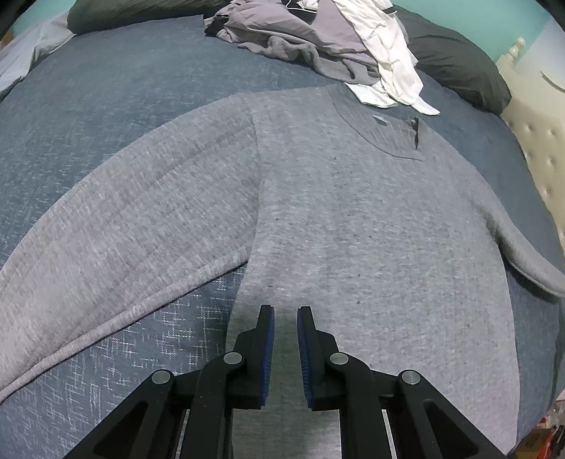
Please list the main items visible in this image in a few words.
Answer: Grey long-sleeved top, pile of clothes, bed, pillows, black gripper
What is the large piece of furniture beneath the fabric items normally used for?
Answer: It is normally used for sleeping or resting.
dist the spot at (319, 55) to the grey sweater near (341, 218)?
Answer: 40.4 cm
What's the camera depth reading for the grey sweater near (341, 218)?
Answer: 22.4 cm
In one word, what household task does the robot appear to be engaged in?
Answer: Folding
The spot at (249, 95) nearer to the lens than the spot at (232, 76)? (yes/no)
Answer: yes
